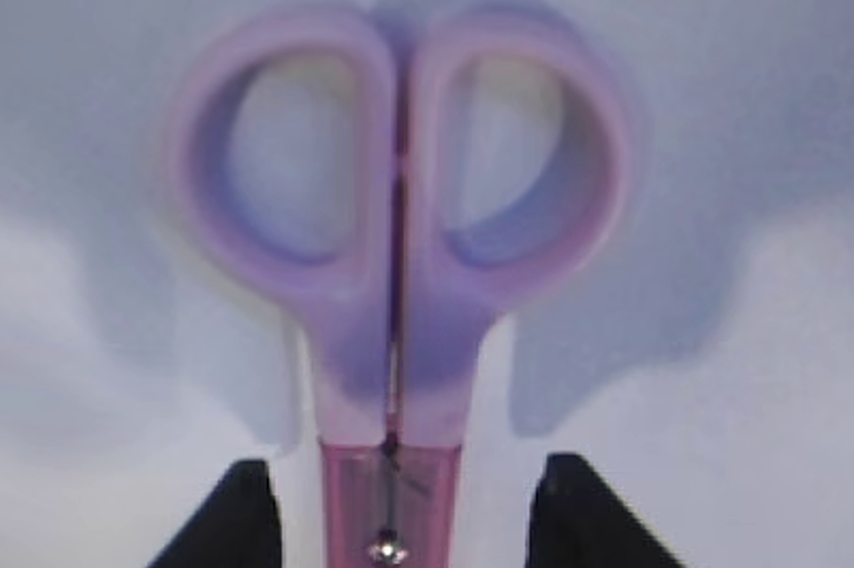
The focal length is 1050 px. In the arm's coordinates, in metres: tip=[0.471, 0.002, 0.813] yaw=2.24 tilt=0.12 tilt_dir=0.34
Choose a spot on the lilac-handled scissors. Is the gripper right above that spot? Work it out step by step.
Lilac-handled scissors: pixel (402, 308)
Spot straight below the gripper: (400, 408)
Gap right in the image ≈ 0.001 m
Gap up in the image ≈ 0.014 m
Image right, in the arm's axes = (cos(yaw), sin(yaw)) = (cos(2.24), sin(2.24)) = (-0.620, 0.784)
Image up, in the arm's axes = (-sin(yaw), cos(yaw)) = (-0.784, -0.620)
Move = gap right × image right + gap up × image up = 0.001 × (-0.620, 0.784) + 0.014 × (-0.784, -0.620) = (-0.012, -0.008) m
Target = tip + move = (0.471, 0.002) + (-0.012, -0.008) = (0.459, -0.006) m
Distance to move = √((-0.012)² + (-0.008)²) = 0.014 m
Lined up (within 0.02 m)? 0.014 < 0.02, so yes
